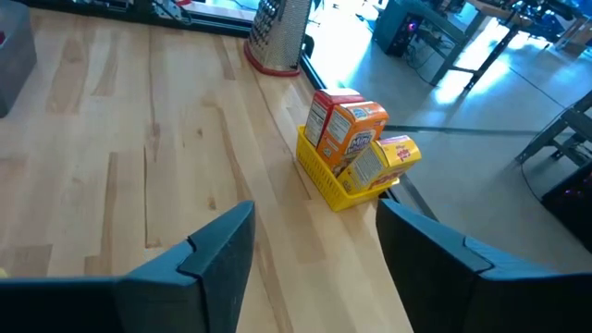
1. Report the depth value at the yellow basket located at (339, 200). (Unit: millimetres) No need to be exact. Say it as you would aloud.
four hundred thirty-eight millimetres
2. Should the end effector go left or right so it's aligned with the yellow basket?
right
